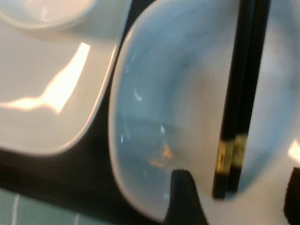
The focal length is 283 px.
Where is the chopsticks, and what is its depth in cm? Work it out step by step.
Pixel: (243, 77)
Endpoints: (225, 97), (253, 101)
Apparent size = √((253 - 225)² + (101 - 97)²) = 28 px
Real size ≈ 1.4 cm
Depth = focal length × real size / apparent size = 283 × 1.4 / 28 = 14.2 cm
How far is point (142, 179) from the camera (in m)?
0.161
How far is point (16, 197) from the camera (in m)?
0.208
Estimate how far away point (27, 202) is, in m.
0.208
